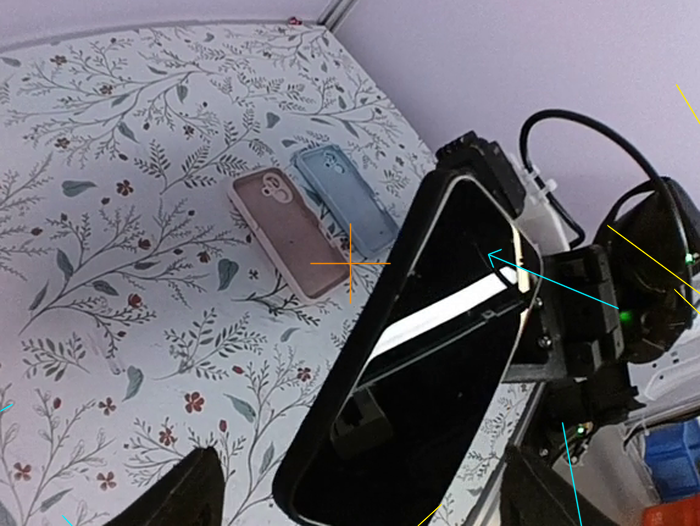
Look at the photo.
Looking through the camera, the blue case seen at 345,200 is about 0.494 meters away.
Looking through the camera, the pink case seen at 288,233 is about 0.421 meters away.
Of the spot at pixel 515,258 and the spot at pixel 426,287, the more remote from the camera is the spot at pixel 515,258.
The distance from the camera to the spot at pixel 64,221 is 0.293 meters.
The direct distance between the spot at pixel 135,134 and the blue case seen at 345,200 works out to 0.251 meters.
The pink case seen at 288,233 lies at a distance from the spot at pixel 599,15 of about 0.546 meters.
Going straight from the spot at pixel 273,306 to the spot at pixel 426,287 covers 0.249 meters.
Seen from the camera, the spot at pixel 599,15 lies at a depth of 0.461 meters.
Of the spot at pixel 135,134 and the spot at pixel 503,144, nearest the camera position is the spot at pixel 135,134.
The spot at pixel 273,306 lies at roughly 0.378 meters from the camera.
